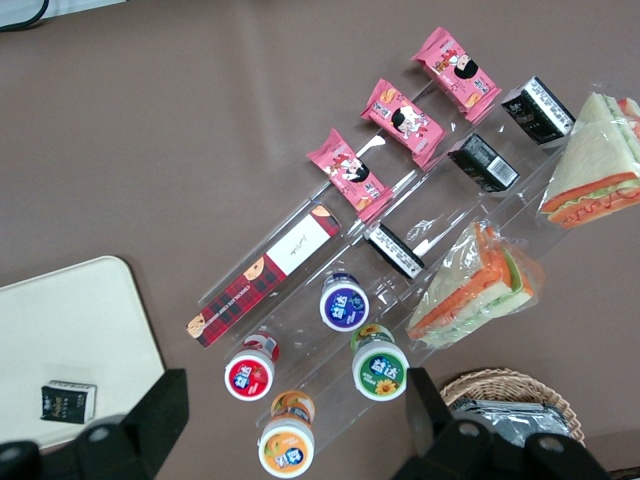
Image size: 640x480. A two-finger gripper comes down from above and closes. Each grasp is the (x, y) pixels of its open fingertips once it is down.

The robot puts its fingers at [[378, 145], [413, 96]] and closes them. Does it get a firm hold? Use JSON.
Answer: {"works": true}

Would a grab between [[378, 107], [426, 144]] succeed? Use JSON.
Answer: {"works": false, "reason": "too_narrow"}

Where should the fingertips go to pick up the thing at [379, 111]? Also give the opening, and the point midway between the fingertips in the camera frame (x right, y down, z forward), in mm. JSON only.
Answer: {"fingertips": [[377, 141], [430, 115]], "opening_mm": 83, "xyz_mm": [112, -158, 541]}

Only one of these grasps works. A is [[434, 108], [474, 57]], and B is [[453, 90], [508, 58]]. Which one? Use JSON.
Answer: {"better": "A", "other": "finger_hits_object"}

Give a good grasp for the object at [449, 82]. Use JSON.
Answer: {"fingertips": [[428, 101], [476, 59]]}

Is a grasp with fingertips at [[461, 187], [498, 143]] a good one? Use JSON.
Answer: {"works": true}

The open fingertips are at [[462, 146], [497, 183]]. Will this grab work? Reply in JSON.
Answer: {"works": false, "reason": "too_narrow"}

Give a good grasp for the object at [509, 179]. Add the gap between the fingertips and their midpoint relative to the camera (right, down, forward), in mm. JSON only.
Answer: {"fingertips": [[468, 188], [491, 142]], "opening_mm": 62, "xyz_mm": [190, -92, 468]}

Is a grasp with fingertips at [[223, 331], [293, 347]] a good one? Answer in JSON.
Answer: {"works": false, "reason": "slips"}

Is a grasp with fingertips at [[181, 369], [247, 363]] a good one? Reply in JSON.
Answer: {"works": false, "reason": "finger_hits_object"}

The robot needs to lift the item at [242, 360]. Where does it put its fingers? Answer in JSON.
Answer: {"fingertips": [[224, 353], [281, 381]]}

